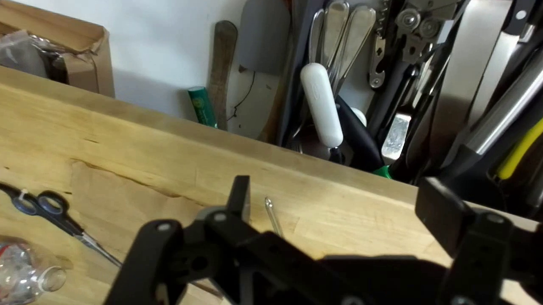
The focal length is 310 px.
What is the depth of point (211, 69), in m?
0.404
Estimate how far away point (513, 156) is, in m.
0.365
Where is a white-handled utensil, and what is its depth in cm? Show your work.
Location: (321, 106)
Edge pixels: (312, 117), (336, 110)
Size in pixels = sqrt((336 - 312)^2 + (117 - 110)^2) = 25 px
Actual size ≈ 2.9 cm
Depth = focal length * actual size / size in pixels = 310 * 2.9 / 25 = 36.0 cm
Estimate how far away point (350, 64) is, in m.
0.343
